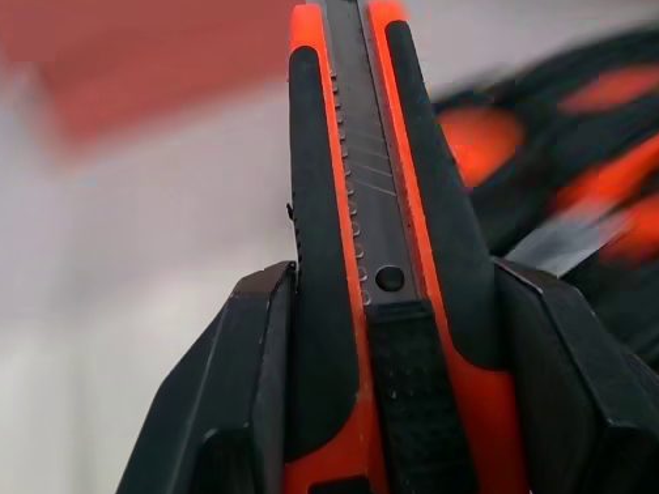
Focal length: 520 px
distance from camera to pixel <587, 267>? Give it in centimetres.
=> 17 centimetres
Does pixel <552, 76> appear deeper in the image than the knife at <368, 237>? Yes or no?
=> Yes
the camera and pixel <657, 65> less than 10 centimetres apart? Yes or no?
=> No
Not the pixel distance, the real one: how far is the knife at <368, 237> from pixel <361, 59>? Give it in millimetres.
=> 50 millimetres
